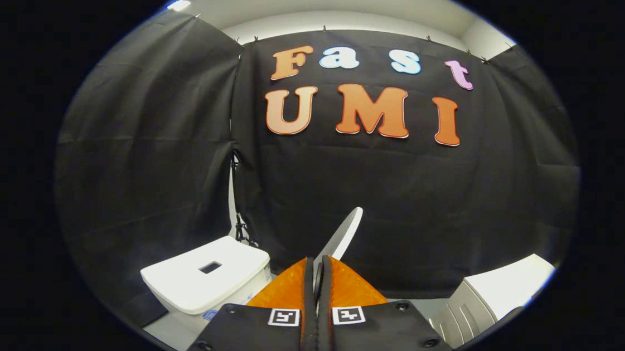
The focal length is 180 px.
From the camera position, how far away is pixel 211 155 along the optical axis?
97.0cm

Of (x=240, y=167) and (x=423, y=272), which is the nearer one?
(x=423, y=272)

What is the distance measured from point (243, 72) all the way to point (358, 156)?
992 millimetres

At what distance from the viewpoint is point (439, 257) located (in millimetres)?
753

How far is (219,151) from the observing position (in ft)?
3.37

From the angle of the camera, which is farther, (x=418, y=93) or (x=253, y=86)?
(x=253, y=86)

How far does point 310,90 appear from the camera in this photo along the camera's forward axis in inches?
35.92

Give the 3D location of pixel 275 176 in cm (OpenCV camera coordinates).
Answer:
(-22.4, 0.5, 108.2)

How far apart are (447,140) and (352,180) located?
583 mm

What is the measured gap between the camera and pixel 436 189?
756mm

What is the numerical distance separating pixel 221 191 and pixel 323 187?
686 millimetres

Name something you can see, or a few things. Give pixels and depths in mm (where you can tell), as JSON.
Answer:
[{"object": "toilet lid", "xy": [342, 234]}, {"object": "black cloth wall", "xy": [412, 201], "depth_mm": 803}, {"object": "rectangular button", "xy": [210, 267]}]

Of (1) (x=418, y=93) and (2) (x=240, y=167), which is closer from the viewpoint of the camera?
(1) (x=418, y=93)

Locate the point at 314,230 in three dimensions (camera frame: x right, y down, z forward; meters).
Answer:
(0.012, 0.366, 1.004)

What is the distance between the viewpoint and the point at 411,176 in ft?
2.61

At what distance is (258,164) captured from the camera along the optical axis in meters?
1.17

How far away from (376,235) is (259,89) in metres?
1.25

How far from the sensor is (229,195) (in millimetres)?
1218
